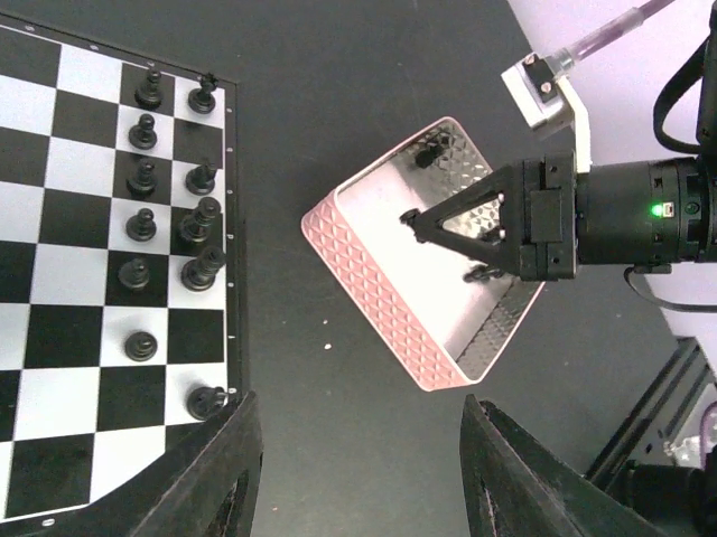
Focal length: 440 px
the board @ (87,414) offset from the gripper tips along pointing direction ... 8.7 cm.
jaw alignment to the black pawn @ (142,137) ... 13.3 cm left, 3.2 cm up.
the board @ (87,414) left-right relation to gripper ... Left.
axial distance tip to the black pawn @ (142,137) ... 19.3 cm.
